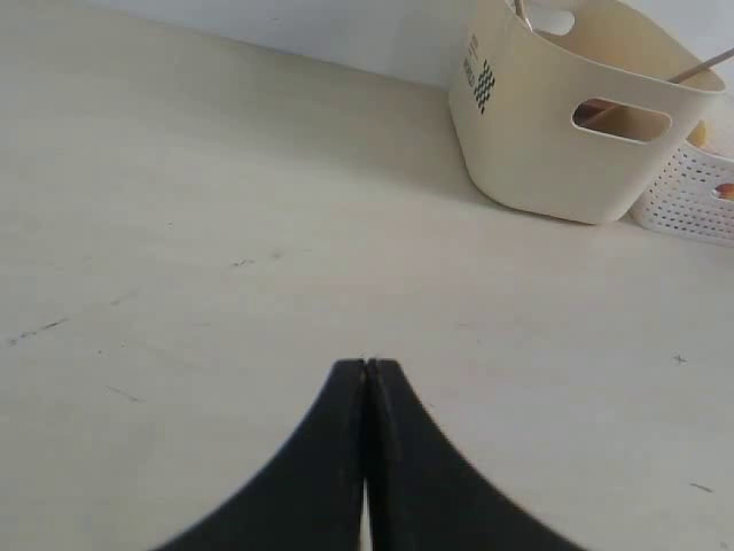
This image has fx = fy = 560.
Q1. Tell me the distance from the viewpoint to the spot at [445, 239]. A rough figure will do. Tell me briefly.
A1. That's 45 cm.

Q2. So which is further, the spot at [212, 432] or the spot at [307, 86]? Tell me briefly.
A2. the spot at [307, 86]

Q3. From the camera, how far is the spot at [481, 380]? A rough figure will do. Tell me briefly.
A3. The spot at [481, 380] sits about 34 cm away.

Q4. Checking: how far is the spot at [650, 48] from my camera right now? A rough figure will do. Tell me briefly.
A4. Around 55 cm.

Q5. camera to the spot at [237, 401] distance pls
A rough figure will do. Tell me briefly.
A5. Around 29 cm.

